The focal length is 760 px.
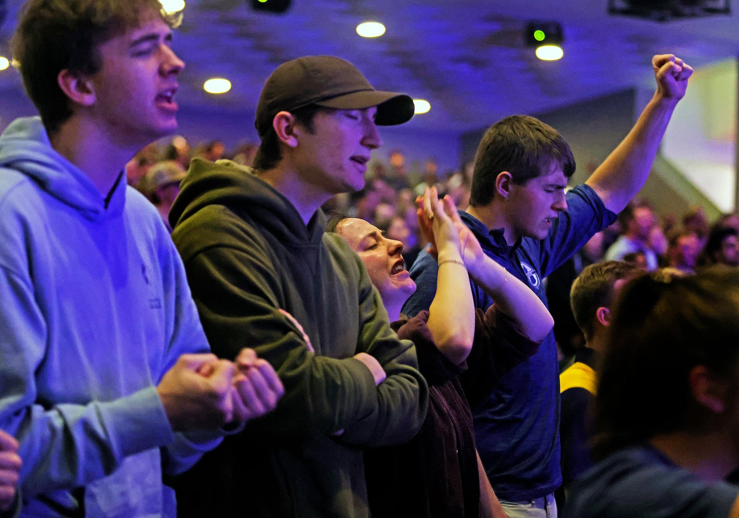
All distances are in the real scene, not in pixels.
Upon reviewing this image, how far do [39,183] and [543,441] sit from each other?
1.51m

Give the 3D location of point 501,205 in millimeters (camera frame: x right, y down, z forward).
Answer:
(405, -164, 2334)

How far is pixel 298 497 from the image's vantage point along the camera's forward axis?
143cm

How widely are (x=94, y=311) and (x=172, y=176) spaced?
7.96 feet

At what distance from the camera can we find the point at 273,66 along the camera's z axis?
10031 mm

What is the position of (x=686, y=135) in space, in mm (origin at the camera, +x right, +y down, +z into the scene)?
(5018, -1952, 12062)

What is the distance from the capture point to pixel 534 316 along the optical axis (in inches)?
79.0

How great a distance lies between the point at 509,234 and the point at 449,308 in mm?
620

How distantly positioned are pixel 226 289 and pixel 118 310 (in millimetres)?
236

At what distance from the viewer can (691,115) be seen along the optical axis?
12.0 metres

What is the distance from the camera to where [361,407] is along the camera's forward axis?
55.7 inches

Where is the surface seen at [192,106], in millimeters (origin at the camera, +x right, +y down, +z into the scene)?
(-2901, -2504, 12484)

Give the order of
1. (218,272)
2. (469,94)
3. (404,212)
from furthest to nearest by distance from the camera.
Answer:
(469,94) → (404,212) → (218,272)

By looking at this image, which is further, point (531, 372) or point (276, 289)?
point (531, 372)

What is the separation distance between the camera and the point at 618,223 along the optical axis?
8727mm

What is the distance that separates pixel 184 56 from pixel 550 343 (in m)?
8.12

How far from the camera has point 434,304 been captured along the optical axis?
1821 millimetres

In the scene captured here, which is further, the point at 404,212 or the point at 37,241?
the point at 404,212

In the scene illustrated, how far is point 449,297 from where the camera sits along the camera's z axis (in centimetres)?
180

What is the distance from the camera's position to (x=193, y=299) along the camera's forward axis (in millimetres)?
1485

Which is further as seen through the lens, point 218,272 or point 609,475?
point 218,272

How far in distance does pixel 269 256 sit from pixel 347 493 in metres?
0.49

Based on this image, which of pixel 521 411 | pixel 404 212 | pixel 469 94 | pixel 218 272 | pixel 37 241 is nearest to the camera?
pixel 37 241
